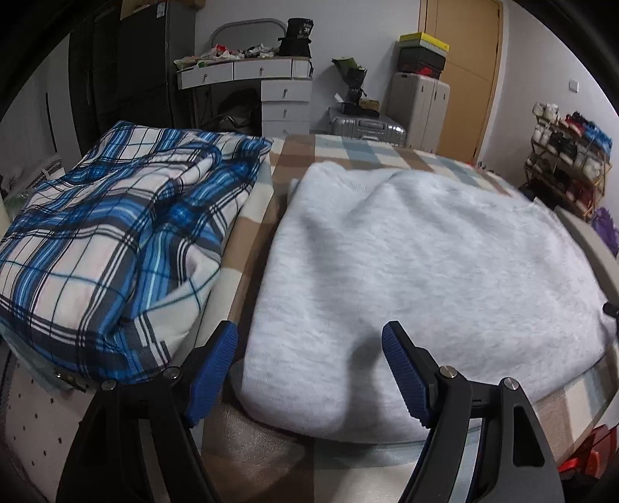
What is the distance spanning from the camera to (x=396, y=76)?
1318 mm

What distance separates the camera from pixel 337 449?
0.11 metres

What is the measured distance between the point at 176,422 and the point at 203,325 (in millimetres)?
100

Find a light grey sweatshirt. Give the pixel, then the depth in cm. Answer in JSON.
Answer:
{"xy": [425, 271], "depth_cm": 17.2}

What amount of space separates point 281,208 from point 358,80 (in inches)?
66.33

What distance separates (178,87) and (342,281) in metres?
1.75

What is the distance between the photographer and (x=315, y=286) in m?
0.15

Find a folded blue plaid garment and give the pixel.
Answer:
[115, 240]

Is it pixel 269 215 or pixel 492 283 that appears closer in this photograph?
pixel 492 283

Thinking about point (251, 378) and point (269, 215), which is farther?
point (269, 215)

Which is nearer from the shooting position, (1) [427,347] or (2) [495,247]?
(1) [427,347]

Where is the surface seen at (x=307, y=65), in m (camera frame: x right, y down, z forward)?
(-0.024, -1.231, 1.120)

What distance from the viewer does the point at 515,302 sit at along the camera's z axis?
153mm

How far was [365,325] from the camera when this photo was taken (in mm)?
137

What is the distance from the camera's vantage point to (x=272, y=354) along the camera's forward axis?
0.381 feet

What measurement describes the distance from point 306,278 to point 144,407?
0.12 m

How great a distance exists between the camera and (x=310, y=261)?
0.17 metres

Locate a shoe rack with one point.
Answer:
[569, 154]

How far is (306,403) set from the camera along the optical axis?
10.3 cm

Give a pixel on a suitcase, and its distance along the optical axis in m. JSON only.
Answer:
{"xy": [368, 126], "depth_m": 1.194}

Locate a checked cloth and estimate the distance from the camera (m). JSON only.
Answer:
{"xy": [263, 460], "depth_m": 0.099}

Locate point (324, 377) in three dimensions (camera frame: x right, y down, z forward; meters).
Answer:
(0.007, 0.057, 0.113)
